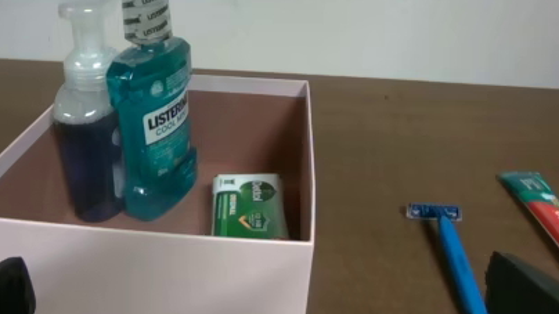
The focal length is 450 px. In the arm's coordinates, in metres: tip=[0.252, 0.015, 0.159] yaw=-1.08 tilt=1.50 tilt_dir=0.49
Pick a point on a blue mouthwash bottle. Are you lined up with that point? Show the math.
Blue mouthwash bottle: pixel (148, 75)
Going straight down, the gripper lands: below the picture
Offset right in the picture ≈ -0.065 m
Offset up in the picture ≈ 0.211 m
Picture right, in the arm's axes = (cos(yaw), sin(yaw)) = (cos(-1.08), sin(-1.08)) = (0.471, -0.882)
Picture up, in the arm's axes = (-sin(yaw), cos(yaw)) = (0.882, 0.471)
Move = offset right × picture right + offset up × picture up = -0.065 × (0.471, -0.882) + 0.211 × (0.882, 0.471) = (0.155, 0.157) m
Target = tip + move = (0.252, 0.015) + (0.155, 0.157) = (0.407, 0.172) m
Distance to move = √(0.155² + 0.157²) = 0.221 m
Lined up (within 0.02 m)? 0.221 ≥ 0.02, so no
